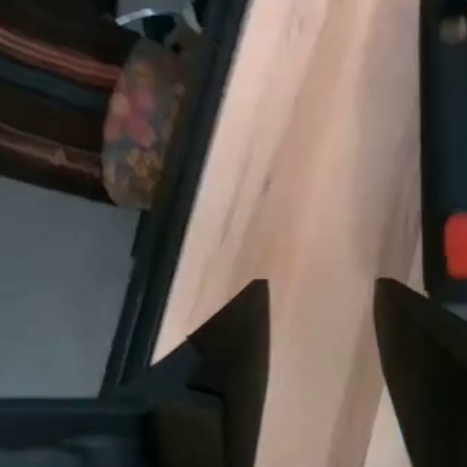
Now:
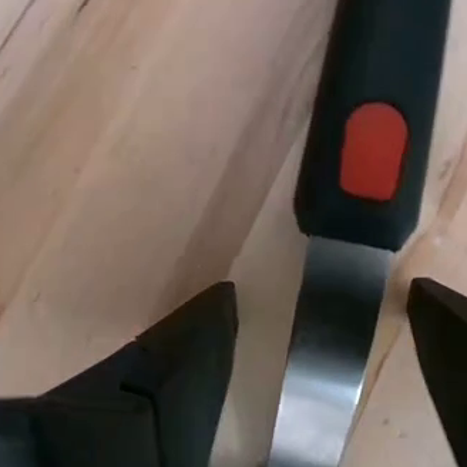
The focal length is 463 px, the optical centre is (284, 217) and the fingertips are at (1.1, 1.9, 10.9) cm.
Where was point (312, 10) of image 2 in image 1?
[405, 153]
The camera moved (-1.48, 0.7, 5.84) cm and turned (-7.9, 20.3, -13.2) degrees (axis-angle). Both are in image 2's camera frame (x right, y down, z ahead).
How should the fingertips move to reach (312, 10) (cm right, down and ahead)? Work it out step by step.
In image 1: (405, 153)
Lens distortion: small
Without the rotation = (405, 153) rotated by (7.9, -20.3, 13.2) degrees = (259, 100)
Parallax in y = 100 - 10 = 90 px
Pixels from centre = 100 - 217 = -117 px
Depth = (focal length * move down - pixels from centre * move ahead) / parallax = (463 * 0.7 - (-117) * 5.84) / 90 = (324.1 - (-683.28)) / 90 = 1007.38 / 90 = 11.2 cm
Right of the camera = (x - centre x) * depth / focal length = (312 - 284) * 11.2 / 463 = 0.7 cm
Down from the camera = (y - centre y) * depth / focal length = (10 - 217) * 11.2 / 463 = -5.0 cm
From the fingertips = (right, down, depth) - fingertips = (0.7, -5.0, 11.2) - (1.1, 1.9, 10.9) = (-0.4, -6.9, 0.3) cm
Between the fingers? no
